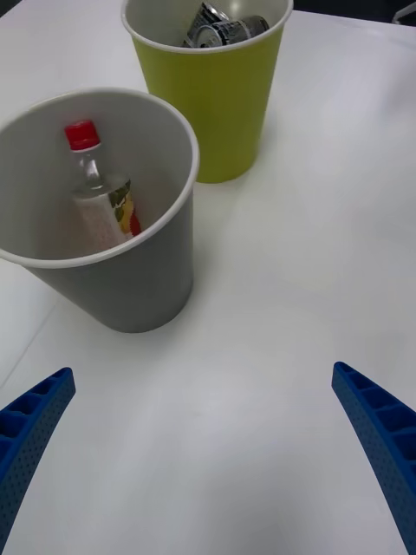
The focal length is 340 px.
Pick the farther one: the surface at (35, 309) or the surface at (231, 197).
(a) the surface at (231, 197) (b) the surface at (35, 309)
(a)
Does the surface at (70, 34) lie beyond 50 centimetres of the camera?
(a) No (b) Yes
(b)
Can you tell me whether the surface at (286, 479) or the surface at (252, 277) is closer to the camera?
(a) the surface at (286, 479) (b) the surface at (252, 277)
(a)
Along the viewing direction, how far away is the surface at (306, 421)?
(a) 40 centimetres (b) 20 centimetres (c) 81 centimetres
(a)
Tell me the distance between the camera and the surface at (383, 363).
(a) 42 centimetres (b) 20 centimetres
(a)
